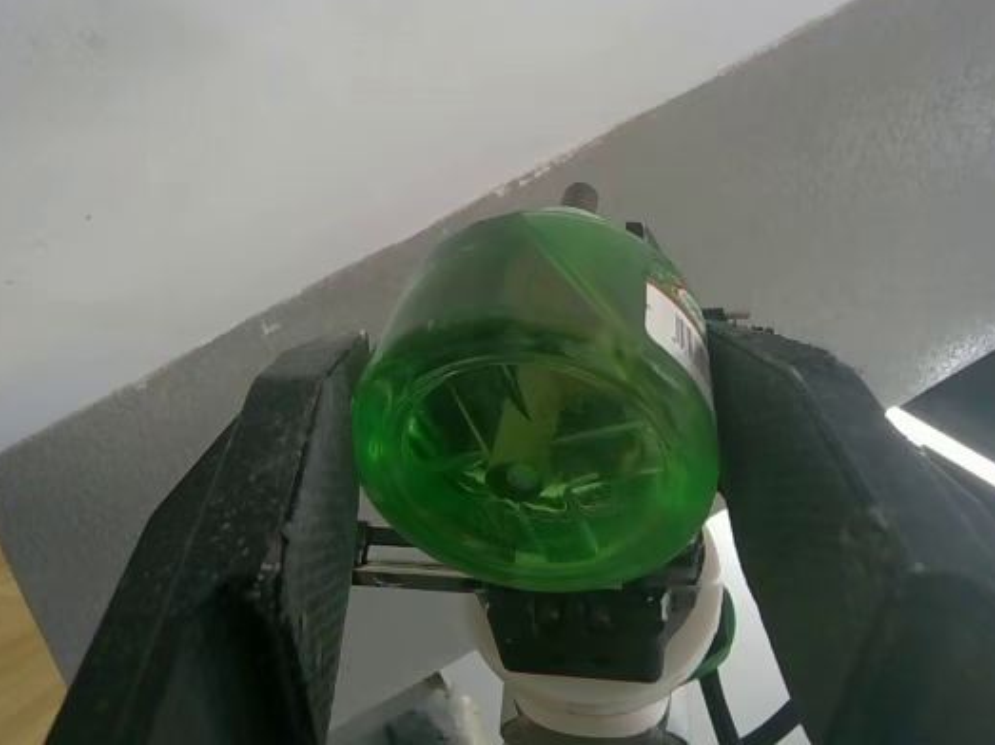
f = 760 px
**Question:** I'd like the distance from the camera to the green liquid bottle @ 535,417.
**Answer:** 84 millimetres

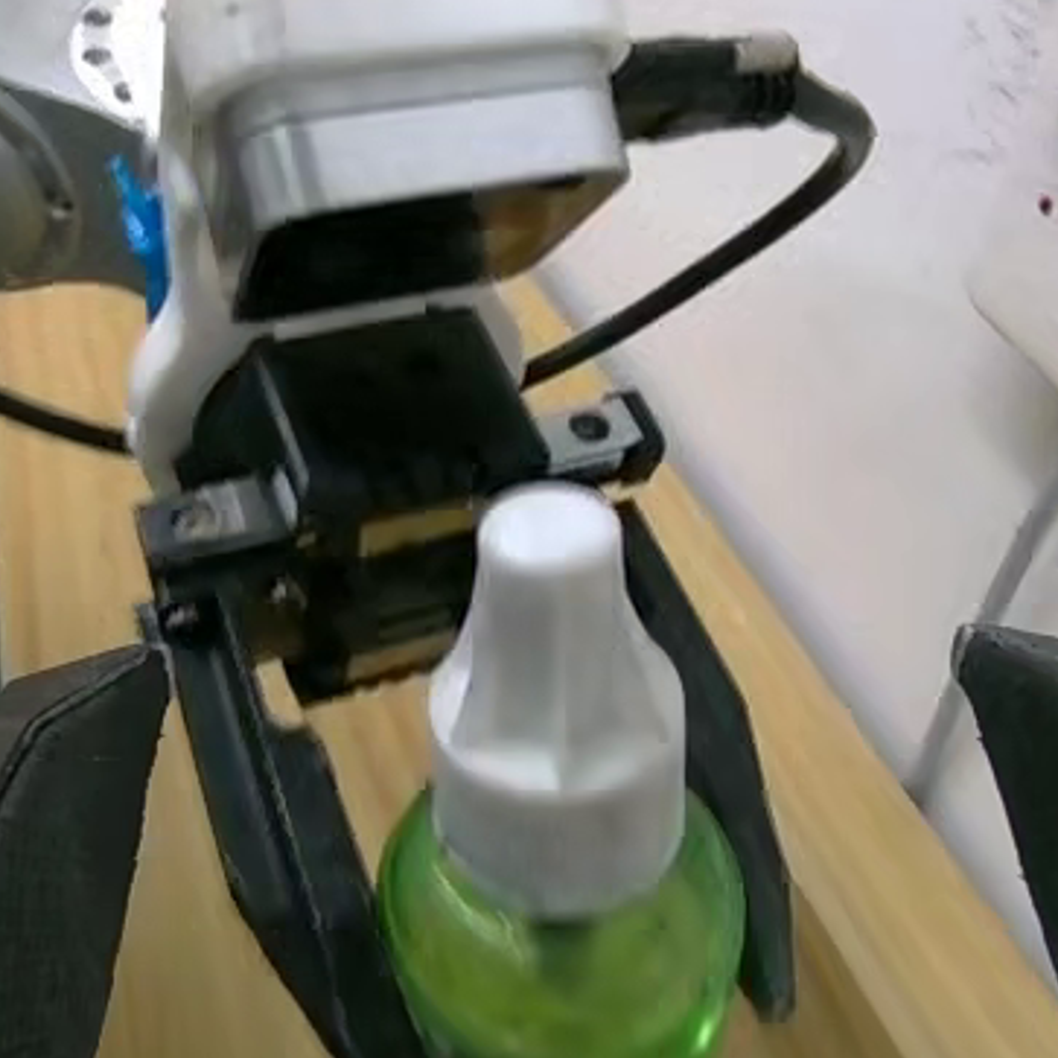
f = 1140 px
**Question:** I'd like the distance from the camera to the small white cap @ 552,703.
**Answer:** 99 millimetres

